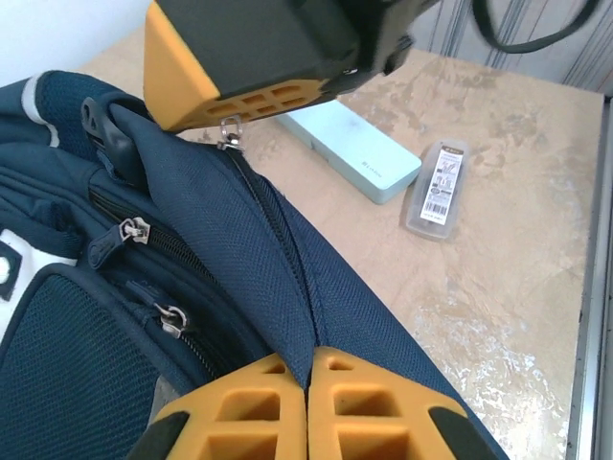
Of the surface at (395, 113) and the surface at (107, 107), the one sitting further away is the surface at (395, 113).
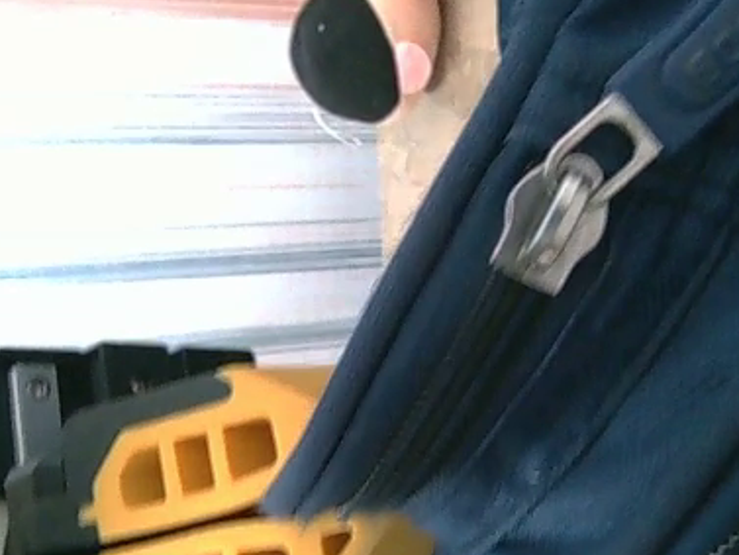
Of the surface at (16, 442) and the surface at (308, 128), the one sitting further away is the surface at (308, 128).
